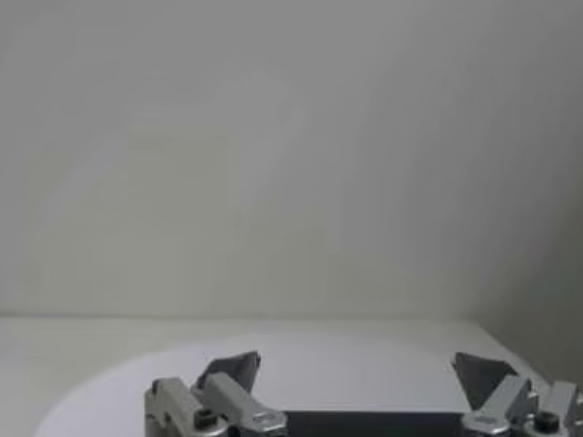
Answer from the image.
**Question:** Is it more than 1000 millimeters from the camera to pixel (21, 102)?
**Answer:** No.

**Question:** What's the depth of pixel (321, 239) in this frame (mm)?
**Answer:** The scene depth at pixel (321, 239) is 649 millimeters.

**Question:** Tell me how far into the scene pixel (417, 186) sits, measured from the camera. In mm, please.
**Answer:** The camera is separated from pixel (417, 186) by 643 millimeters.

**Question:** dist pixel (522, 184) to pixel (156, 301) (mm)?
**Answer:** In the real scene, pixel (522, 184) and pixel (156, 301) are separated by 490 millimeters, point to point.

